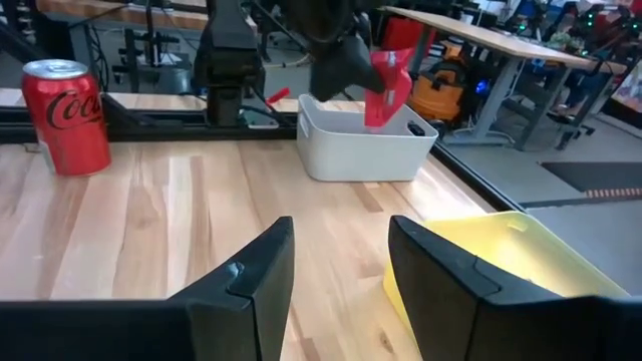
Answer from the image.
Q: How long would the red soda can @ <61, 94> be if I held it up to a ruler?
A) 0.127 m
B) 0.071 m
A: A)
